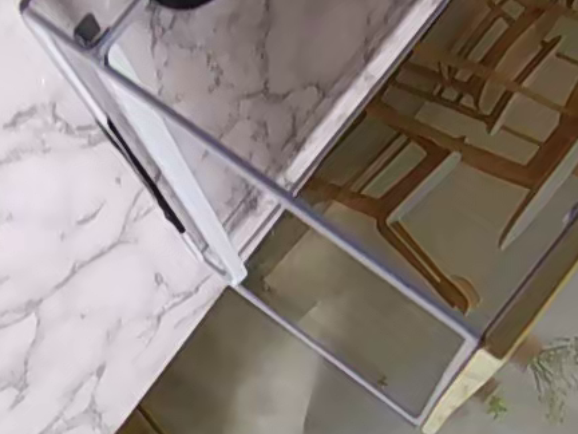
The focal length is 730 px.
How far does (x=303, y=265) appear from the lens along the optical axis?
868 millimetres

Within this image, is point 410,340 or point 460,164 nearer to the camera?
point 410,340

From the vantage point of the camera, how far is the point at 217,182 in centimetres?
43.7

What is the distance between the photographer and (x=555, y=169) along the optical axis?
86.3 centimetres

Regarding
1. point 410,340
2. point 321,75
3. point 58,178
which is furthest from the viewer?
point 410,340

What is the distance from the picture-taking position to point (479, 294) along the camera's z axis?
0.82 metres

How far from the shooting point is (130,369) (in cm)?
48.6

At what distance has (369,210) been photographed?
896 millimetres

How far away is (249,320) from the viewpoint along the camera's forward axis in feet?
2.75

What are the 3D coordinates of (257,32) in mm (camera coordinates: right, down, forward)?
(-16, -90, 380)

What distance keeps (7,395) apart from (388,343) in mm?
514

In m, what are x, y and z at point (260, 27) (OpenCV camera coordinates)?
(-0.015, -0.092, 0.381)

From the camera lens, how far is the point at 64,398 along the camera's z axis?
1.407 ft

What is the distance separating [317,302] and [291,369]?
86mm

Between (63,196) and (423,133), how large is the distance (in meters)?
0.67

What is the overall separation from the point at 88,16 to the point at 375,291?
24.45 inches

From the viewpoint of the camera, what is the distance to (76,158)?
312mm

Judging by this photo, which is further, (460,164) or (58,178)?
(460,164)

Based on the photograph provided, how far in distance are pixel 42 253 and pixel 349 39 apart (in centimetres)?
25.1

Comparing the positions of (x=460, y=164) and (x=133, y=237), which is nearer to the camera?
(x=133, y=237)

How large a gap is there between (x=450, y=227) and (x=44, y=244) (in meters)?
0.62

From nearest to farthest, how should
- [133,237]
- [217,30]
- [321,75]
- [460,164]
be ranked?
[217,30]
[133,237]
[321,75]
[460,164]

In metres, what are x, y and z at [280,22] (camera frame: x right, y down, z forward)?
(-0.005, -0.098, 0.394)
